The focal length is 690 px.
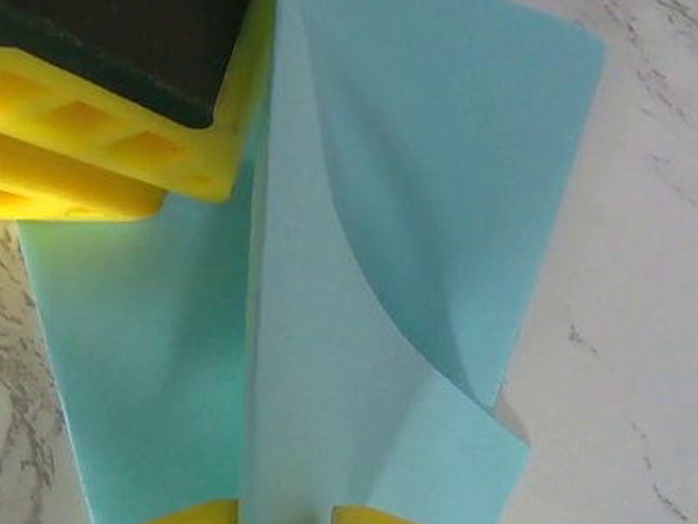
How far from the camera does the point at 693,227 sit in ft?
0.510

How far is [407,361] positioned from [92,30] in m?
0.079

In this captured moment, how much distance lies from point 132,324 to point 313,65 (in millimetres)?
67

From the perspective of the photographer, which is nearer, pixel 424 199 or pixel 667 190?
pixel 424 199

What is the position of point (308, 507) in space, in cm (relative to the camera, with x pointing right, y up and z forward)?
(-0.6, -3.6, 10.1)

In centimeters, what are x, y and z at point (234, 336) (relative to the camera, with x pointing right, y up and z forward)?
(-1.9, -1.3, 11.6)

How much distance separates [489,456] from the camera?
11.9 centimetres

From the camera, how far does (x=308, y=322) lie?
0.119m

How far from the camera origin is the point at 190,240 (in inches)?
4.79

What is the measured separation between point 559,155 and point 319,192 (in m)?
0.057

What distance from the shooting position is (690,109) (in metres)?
0.172

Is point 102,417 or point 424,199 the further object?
point 424,199

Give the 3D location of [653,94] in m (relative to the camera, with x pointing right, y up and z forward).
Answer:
(0.072, 0.040, 0.172)

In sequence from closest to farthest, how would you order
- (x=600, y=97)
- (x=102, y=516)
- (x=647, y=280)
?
(x=102, y=516), (x=647, y=280), (x=600, y=97)

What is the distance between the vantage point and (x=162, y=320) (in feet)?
0.374

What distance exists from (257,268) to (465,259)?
4.1 centimetres

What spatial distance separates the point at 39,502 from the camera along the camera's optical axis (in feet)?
0.327

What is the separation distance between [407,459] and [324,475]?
0.050 ft

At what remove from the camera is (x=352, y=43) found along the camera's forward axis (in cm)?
15.1

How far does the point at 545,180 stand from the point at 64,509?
0.369 ft

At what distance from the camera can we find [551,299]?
0.138 meters

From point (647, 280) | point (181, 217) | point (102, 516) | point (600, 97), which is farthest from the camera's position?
point (600, 97)

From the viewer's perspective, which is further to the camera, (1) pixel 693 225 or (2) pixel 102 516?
(1) pixel 693 225
